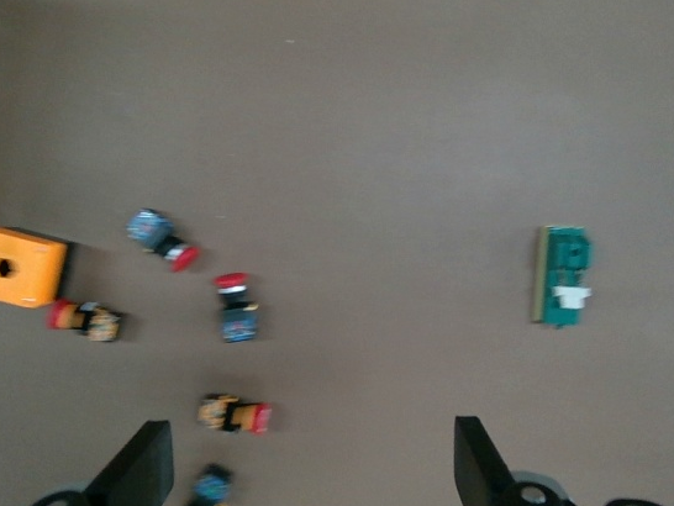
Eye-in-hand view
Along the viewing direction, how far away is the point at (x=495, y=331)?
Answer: 59.8 cm
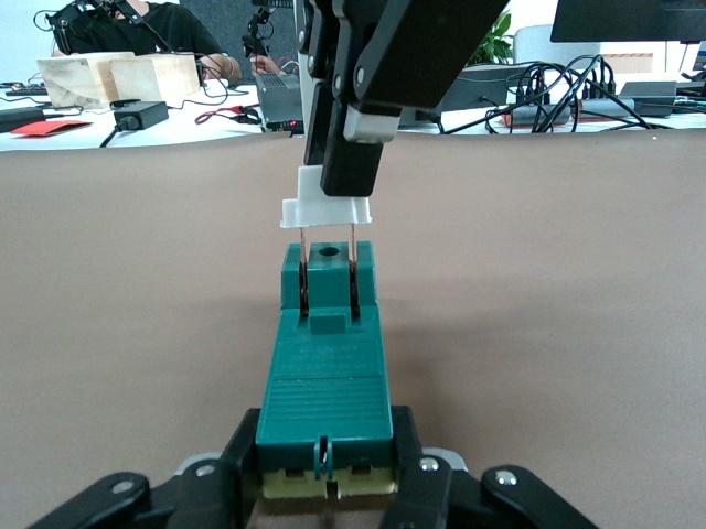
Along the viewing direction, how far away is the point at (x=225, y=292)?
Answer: 25.3 cm
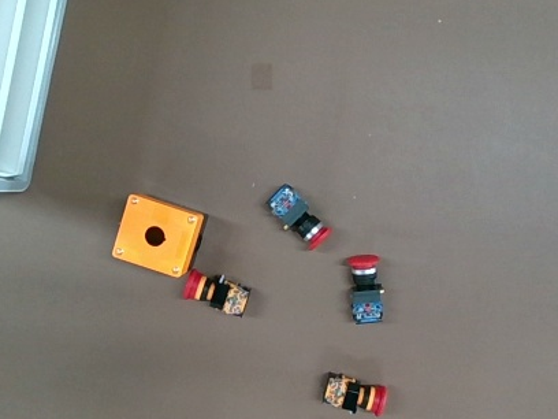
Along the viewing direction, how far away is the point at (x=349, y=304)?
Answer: 63.5 cm
